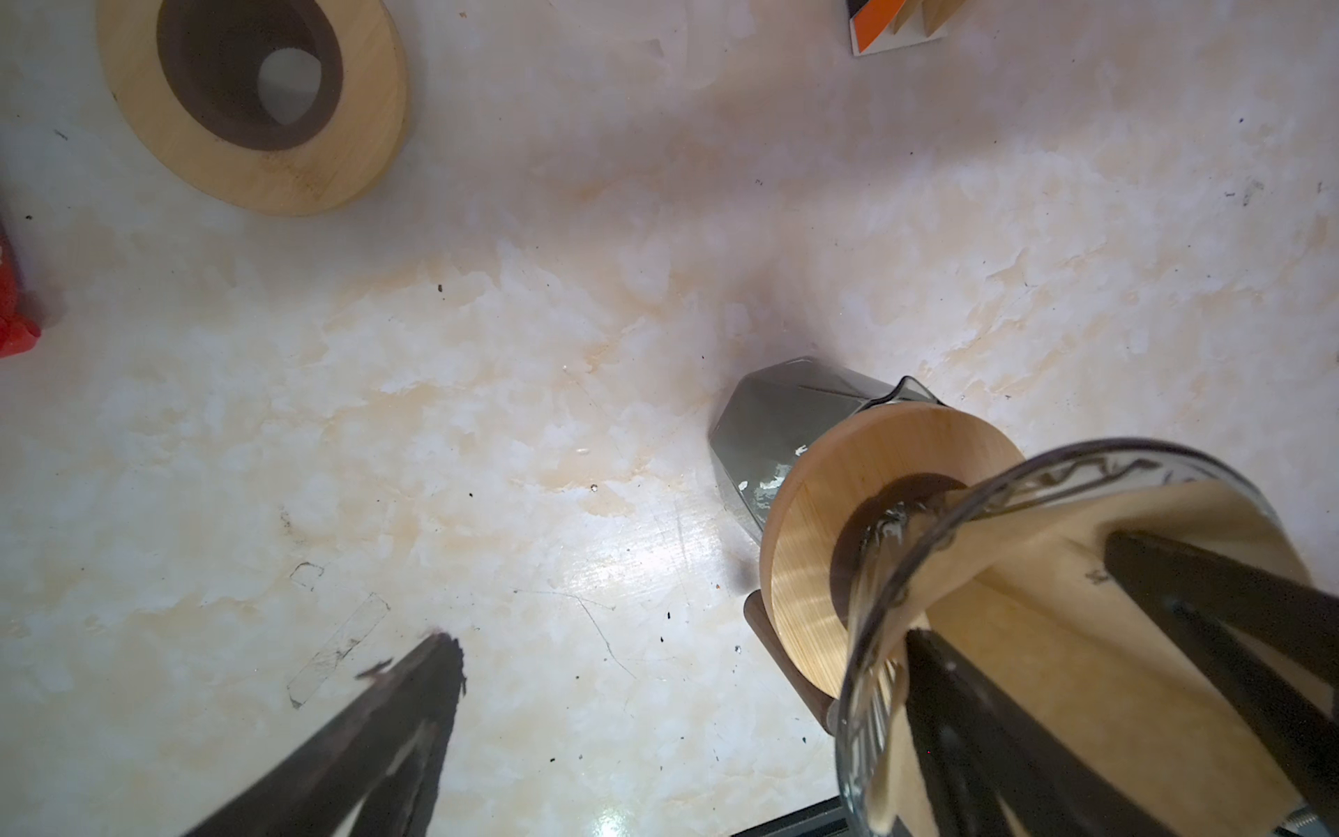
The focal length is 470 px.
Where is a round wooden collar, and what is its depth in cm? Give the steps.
Position in the image: (909, 446)
Edge pixels: (775, 630), (950, 408)
Apparent span = sqrt((950 - 775)**2 + (630 - 408)**2) = 283 px
Real span ~ 8.7 cm
Distance from the camera = focal length * real span / apparent span = 470 * 8.7 / 283 = 14.4 cm
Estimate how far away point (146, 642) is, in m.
0.22
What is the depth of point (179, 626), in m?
0.22
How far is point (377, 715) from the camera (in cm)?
7.1
